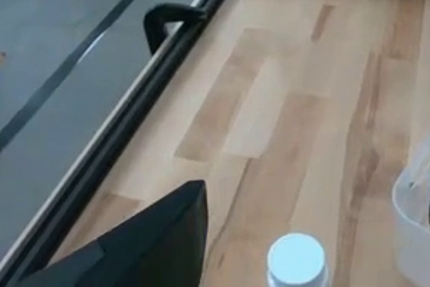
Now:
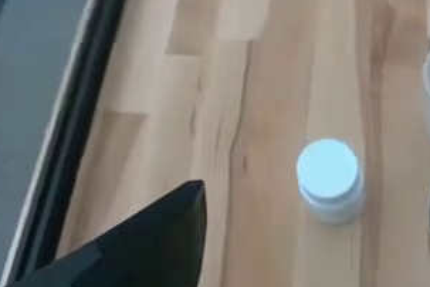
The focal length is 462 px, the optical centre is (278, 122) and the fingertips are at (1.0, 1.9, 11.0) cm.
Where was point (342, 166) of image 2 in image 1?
[311, 256]
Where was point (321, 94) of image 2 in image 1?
[304, 211]
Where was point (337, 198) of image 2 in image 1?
out of view
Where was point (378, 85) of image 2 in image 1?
[356, 212]
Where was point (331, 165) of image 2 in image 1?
[301, 255]
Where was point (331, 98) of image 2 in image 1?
[312, 216]
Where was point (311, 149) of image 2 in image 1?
[285, 239]
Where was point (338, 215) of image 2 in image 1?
out of view
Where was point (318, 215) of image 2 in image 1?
out of view
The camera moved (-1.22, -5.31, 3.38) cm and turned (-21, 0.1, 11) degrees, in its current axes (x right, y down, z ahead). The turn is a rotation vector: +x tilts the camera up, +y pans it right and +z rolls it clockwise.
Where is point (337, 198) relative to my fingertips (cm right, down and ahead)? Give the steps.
Same point in image 1: out of view, so can't triangulate
Depth by eye ≈ 26.6 cm
Right of the camera = (x − centre x) × depth / focal length = (337 − 278) × 26.6 / 462 = 3.4 cm
Down from the camera = (y − centre y) × depth / focal length = (198 − 122) × 26.6 / 462 = 4.4 cm
Offset = (right, down, depth) − fingertips = (3.4, 4.4, 26.6) − (1.0, 1.9, 11.0) = (2.4, 2.5, 15.6) cm
Between the fingers? no
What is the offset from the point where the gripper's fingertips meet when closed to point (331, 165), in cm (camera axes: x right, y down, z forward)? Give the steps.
Same point in image 1: (301, 255)
Lens distortion: small
Without the rotation = (301, 255) rotated by (21, -0.1, -11) degrees = (308, 77)
Parallax in y = 77 − 165 = -88 px
Pixels from centre = 77 − 122 = -45 px
Depth = (focal length × move down − pixels from centre × move ahead) / parallax = (462 × (-5.31) − (-45) × 3.38) / (-88) = (-2453.22 − (-152.1)) / (-88) = -2301.12 / (-88) = 26.1 cm
Right of the camera = (x − centre x) × depth / focal length = (331 − 278) × 26.1 / 462 = 3.0 cm
Down from the camera = (y − centre y) × depth / focal length = (165 − 122) × 26.1 / 462 = 2.4 cm
Offset = (right, down, depth) − fingertips = (3.0, 2.4, 26.1) − (1.0, 1.9, 11.0) = (2.0, 0.5, 15.1) cm
Between the fingers? no
